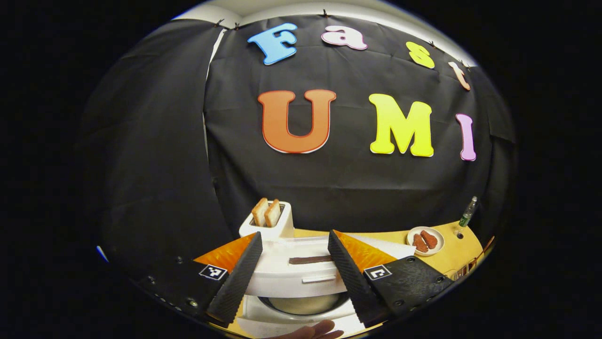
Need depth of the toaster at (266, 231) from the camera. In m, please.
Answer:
About 0.345 m.
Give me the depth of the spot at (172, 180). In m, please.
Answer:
Maybe 0.421 m.
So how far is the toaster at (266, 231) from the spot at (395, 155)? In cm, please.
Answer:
roughly 55.7 cm
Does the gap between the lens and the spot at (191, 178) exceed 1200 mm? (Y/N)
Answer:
N
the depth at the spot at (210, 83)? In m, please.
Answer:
0.494 m.
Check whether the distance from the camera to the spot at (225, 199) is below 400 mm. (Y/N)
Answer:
N
